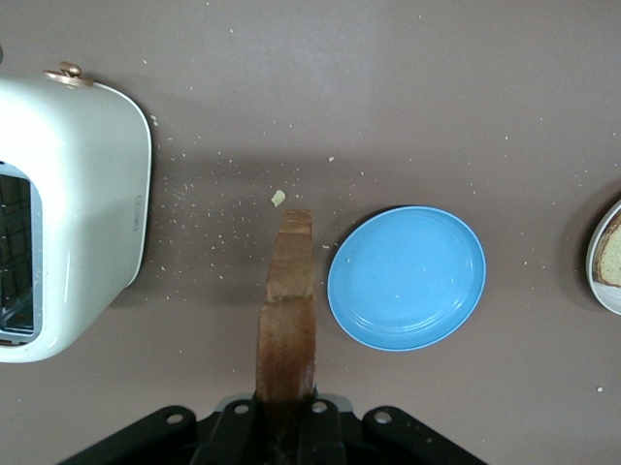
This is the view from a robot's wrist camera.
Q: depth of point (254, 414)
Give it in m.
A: 0.114 meters.
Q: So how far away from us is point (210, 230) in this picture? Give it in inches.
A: 17.4 inches.
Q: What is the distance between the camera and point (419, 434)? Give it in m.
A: 0.102 meters.
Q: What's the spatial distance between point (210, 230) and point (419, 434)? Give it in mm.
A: 378 millimeters.
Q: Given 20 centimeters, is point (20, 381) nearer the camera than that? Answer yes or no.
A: No.
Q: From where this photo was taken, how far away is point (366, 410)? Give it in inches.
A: 21.8 inches.
